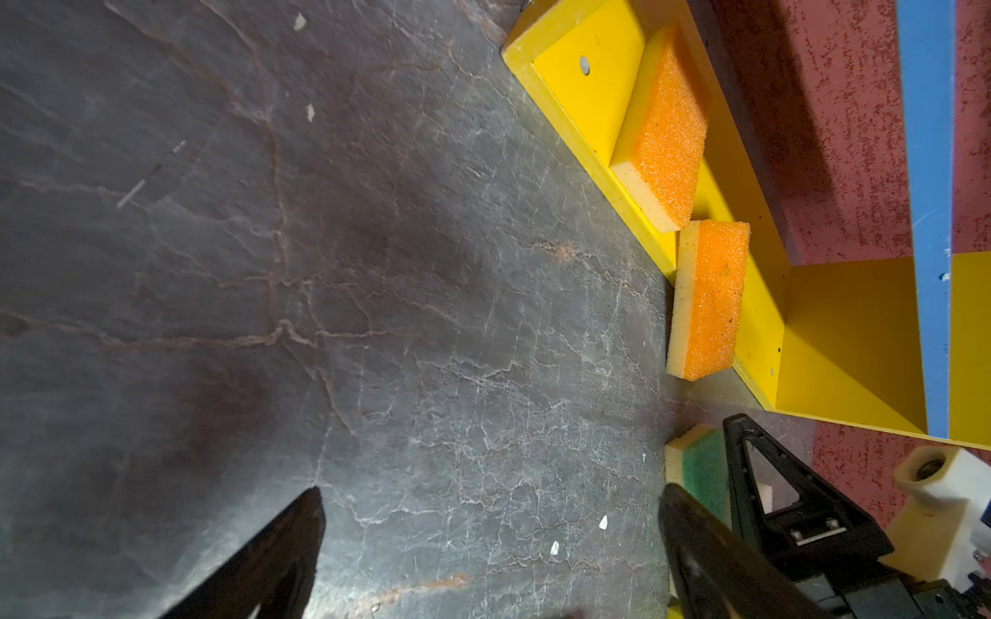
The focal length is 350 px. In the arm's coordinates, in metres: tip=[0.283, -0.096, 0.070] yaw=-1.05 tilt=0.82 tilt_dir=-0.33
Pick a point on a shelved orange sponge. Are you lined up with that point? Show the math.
Shelved orange sponge: at (714, 243)
Going straight down, the gripper lands at: (392, 445)
Error right in the picture ≈ 0.250 m
Error up in the picture ≈ 0.103 m
Picture right, in the arm's axes = (cos(yaw), sin(yaw)) = (cos(-1.05), sin(-1.05)) = (0.498, -0.867)
Picture up, in the arm's axes = (-sin(yaw), cos(yaw)) = (0.867, 0.498)
Move = error right * picture right + error up * picture up = 0.250 * (0.498, -0.867) + 0.103 * (0.867, 0.498) = (0.214, -0.165) m
New position = tip + move = (0.283, -0.096) + (0.214, -0.165) = (0.497, -0.261) m
Distance to move = sqrt(0.214^2 + (-0.165)^2) = 0.270 m
Lined up (within 0.02 m)? 0.270 >= 0.02, so no
